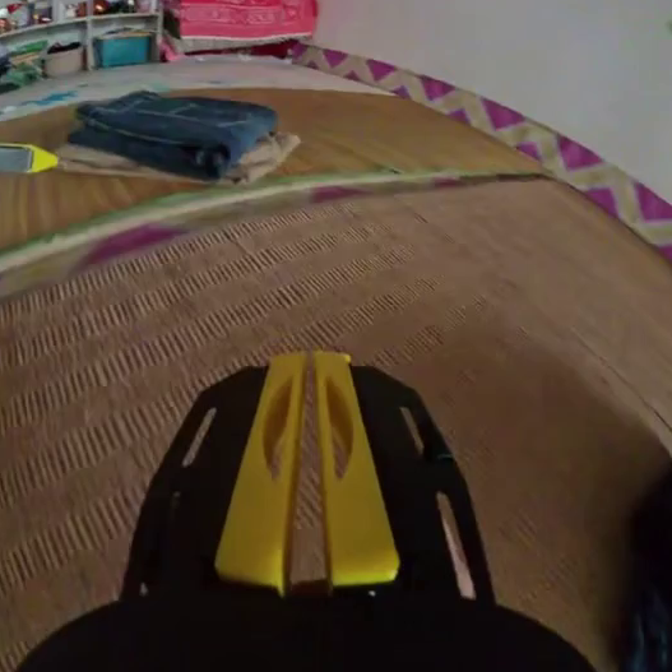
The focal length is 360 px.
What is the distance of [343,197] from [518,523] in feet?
1.913

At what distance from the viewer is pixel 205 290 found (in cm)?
39.7

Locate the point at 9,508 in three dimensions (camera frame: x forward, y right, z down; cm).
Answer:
(18.6, -25.1, 13.1)

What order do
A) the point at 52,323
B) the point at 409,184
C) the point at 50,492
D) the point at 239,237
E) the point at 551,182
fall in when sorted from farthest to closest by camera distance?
1. the point at 551,182
2. the point at 409,184
3. the point at 239,237
4. the point at 52,323
5. the point at 50,492

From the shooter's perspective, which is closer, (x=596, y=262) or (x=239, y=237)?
(x=239, y=237)

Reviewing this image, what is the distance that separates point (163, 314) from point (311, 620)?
367mm

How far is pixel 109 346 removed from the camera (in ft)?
1.028

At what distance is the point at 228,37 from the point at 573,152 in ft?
7.563

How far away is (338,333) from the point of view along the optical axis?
0.399 m

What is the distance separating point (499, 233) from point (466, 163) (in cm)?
47.3

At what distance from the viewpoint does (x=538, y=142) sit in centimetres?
148.0

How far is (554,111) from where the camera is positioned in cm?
138.1

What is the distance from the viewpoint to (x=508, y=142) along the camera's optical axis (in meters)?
1.584

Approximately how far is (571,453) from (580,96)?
1785 mm

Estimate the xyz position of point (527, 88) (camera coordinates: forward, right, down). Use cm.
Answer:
(142.7, 96.7, -123.4)

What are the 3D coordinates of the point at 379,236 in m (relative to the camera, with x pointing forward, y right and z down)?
(0.574, 0.071, -0.161)

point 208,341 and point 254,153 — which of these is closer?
point 208,341

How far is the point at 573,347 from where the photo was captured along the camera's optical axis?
50.0cm

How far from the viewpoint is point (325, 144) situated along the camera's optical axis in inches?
33.70

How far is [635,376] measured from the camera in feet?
1.633

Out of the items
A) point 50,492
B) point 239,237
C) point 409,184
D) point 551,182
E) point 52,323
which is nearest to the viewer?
point 50,492

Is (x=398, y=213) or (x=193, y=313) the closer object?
(x=193, y=313)

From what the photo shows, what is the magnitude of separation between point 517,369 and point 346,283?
0.247 m
